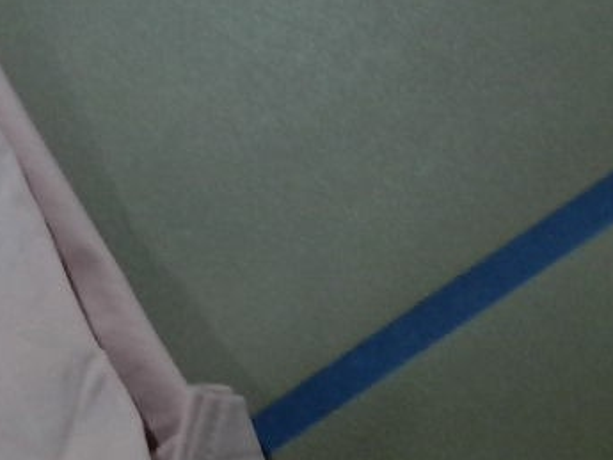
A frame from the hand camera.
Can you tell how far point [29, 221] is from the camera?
Approximately 20.9cm.
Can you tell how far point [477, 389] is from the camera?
Approximately 19.0cm.
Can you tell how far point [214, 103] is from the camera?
Approximately 21.7cm.
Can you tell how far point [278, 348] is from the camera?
Approximately 19.8cm.
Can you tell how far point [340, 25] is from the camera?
Approximately 21.9cm.
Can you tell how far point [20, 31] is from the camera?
Approximately 23.1cm.
